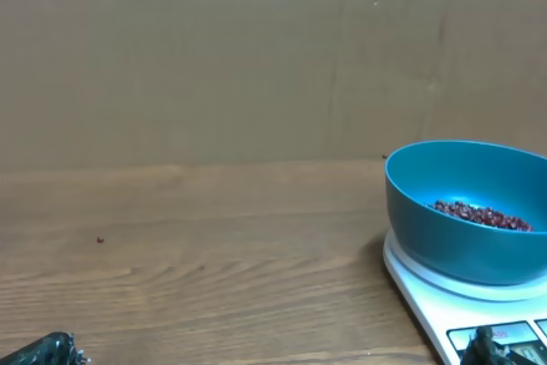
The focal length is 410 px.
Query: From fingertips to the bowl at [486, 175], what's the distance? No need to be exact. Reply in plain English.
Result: The bowl at [486, 175] sits 15 in from the gripper's fingertips.
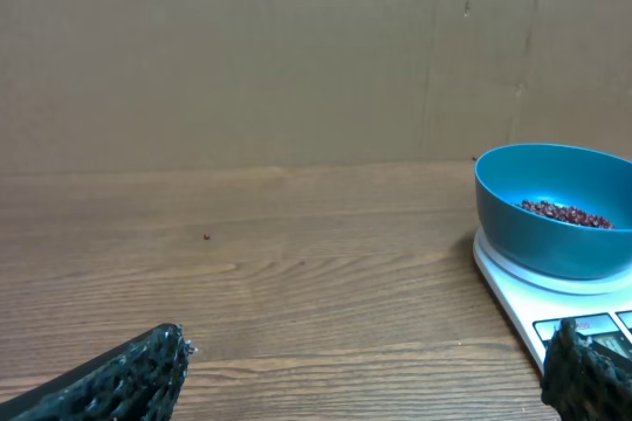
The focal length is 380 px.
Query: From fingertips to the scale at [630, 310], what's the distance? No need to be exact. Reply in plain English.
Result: The scale at [630, 310] sits 12 in from the gripper's fingertips.
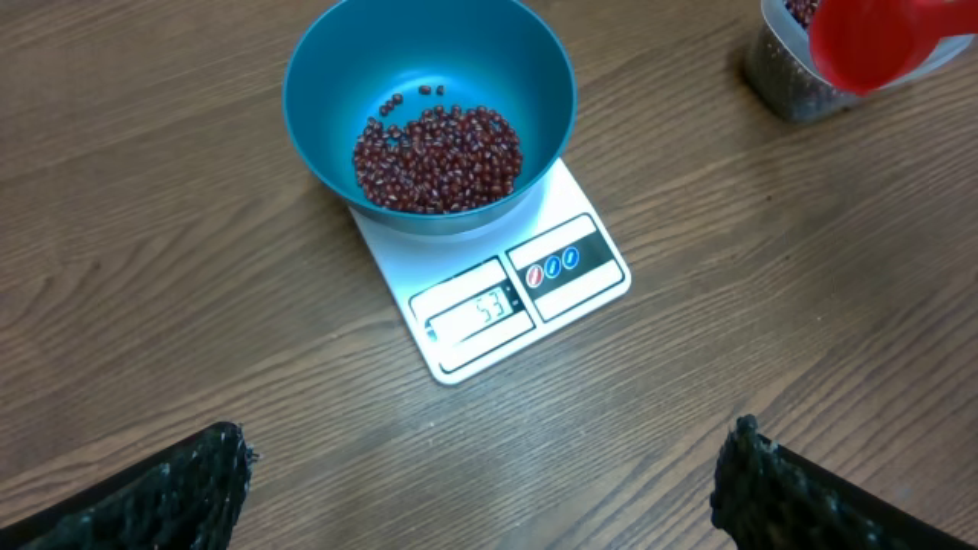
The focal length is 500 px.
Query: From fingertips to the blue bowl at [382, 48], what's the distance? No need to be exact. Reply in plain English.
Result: The blue bowl at [382, 48] sits 12 in from the gripper's fingertips.
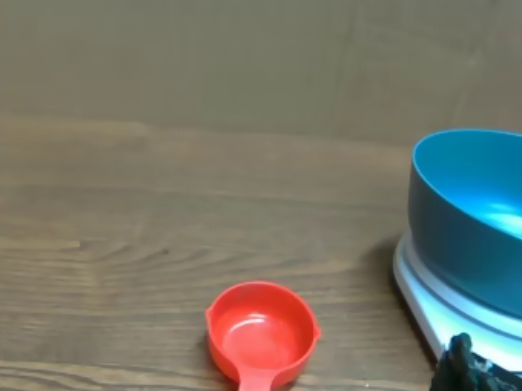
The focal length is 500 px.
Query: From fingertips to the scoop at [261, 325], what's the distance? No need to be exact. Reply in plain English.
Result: The scoop at [261, 325] sits 9 in from the gripper's fingertips.
